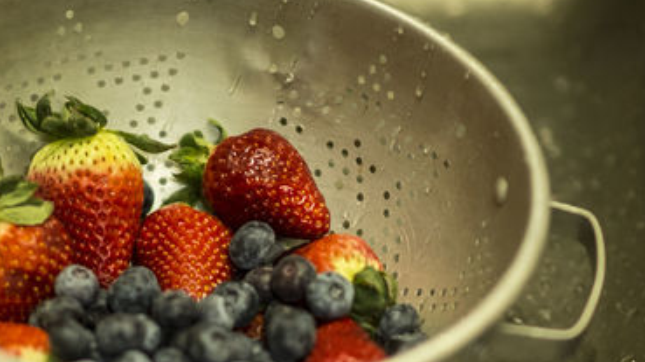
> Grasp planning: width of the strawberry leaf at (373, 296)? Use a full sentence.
The strawberry leaf at (373, 296) measures 1.1 centimeters across.
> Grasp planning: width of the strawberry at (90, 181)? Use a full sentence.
The strawberry at (90, 181) measures 3.8 centimeters across.
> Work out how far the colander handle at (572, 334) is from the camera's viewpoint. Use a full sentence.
In camera coordinates, the colander handle at (572, 334) has a depth of 37.3 centimeters.
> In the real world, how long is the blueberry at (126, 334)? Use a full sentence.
From one end to the other, the blueberry at (126, 334) is roughly 1.6 centimeters.
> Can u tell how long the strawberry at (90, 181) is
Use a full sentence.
At full length, the strawberry at (90, 181) measures close to 5.4 centimeters.
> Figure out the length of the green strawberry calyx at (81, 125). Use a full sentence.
The estimate for the length of the green strawberry calyx at (81, 125) is 4.5 centimeters.
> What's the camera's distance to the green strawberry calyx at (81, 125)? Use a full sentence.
The green strawberry calyx at (81, 125) appears at a camera distance of 43.7 centimeters.
